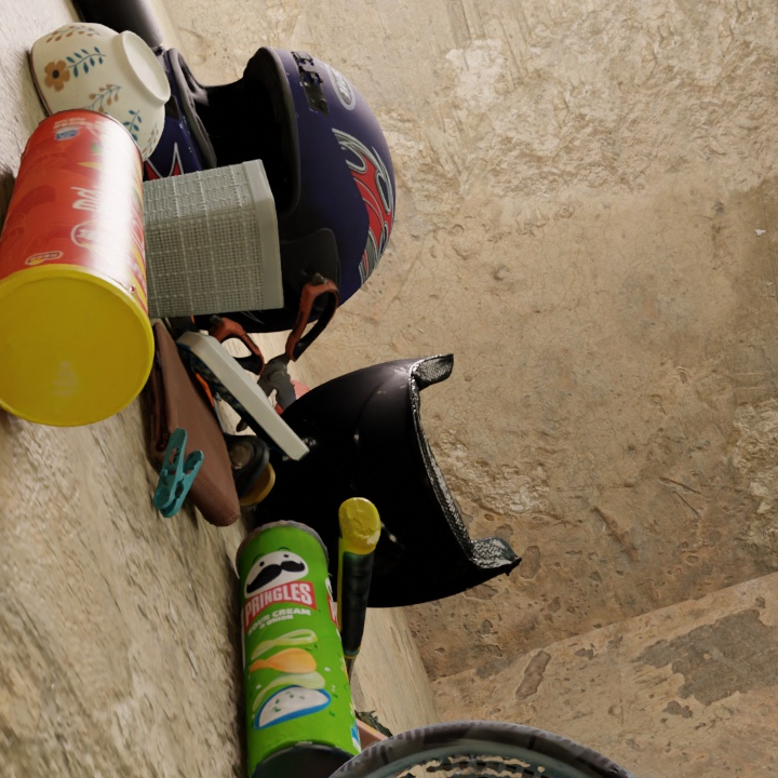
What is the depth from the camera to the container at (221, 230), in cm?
73.9
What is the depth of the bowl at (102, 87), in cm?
71.9
